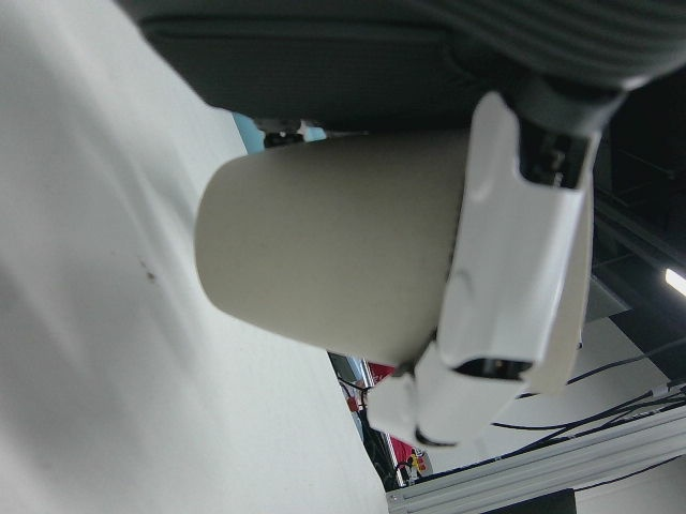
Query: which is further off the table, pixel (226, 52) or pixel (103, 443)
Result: pixel (226, 52)
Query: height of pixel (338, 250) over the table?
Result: 8.4 cm
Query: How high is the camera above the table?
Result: 9.1 cm
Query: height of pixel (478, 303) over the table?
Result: 10.5 cm
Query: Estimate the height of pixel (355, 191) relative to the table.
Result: 9.1 cm
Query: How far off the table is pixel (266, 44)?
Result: 8.5 cm
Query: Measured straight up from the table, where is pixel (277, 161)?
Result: 7.4 cm
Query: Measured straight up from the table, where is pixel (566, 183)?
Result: 12.1 cm
